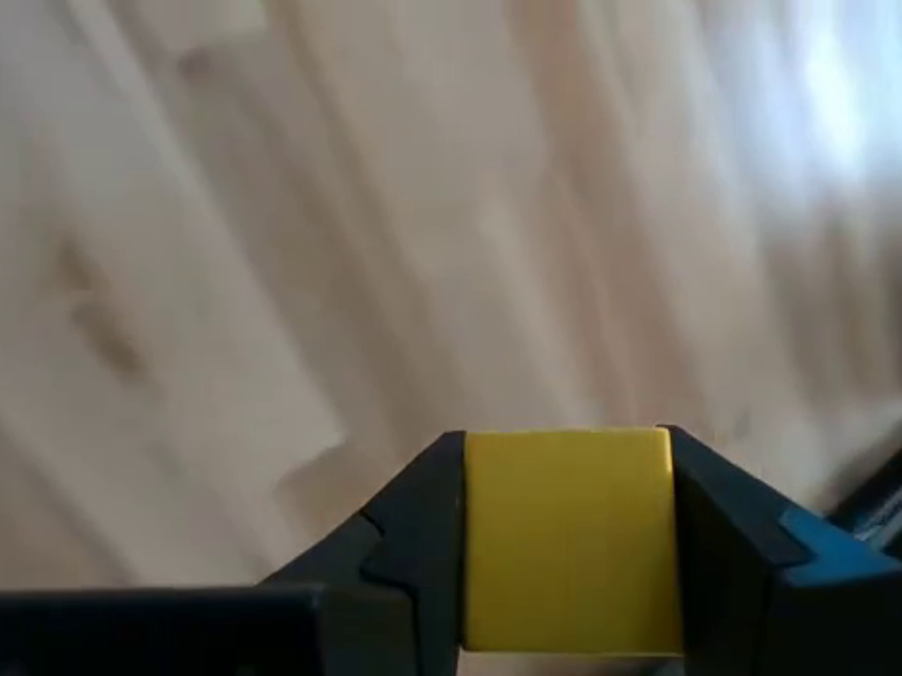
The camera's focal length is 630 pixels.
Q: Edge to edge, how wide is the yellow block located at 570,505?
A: 2.8 cm
